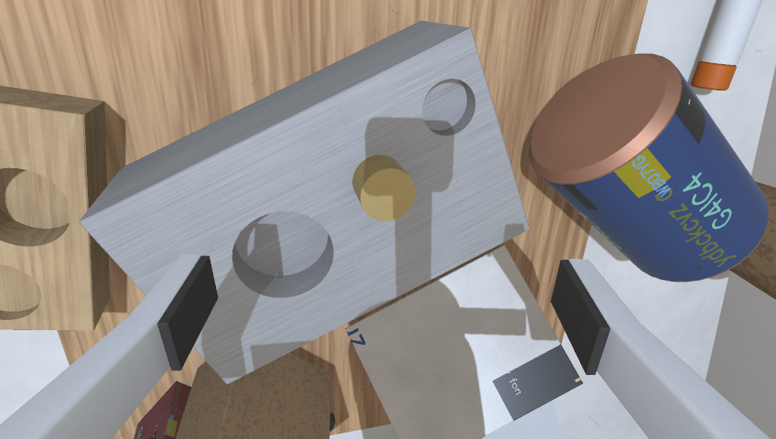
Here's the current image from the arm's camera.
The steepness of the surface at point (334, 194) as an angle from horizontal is 0°.
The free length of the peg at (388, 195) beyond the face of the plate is 0.016 m.
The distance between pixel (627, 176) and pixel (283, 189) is 0.144 m.
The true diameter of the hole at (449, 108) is 0.022 m.
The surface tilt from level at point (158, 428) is 90°.
